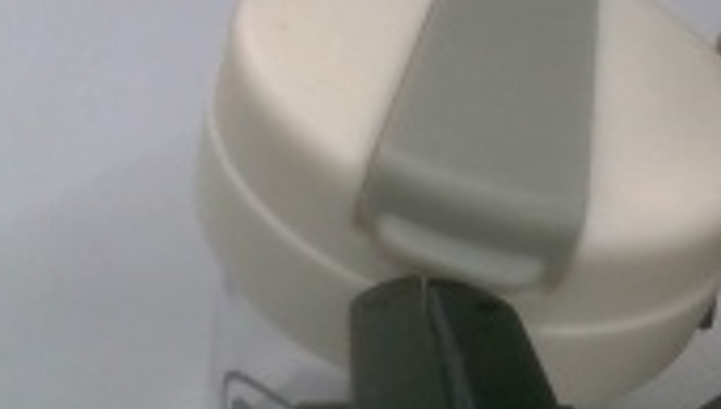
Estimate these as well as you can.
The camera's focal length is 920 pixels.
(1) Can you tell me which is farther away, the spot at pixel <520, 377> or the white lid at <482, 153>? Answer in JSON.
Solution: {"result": "white lid at <482, 153>"}
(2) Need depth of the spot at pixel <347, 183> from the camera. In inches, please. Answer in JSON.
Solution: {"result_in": 4.3}
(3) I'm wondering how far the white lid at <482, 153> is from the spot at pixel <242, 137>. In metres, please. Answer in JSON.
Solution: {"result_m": 0.031}
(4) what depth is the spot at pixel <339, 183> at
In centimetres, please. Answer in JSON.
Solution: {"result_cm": 11.0}
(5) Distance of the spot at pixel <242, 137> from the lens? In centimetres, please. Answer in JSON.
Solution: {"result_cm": 11.9}
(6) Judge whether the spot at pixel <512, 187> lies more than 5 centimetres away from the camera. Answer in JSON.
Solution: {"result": true}
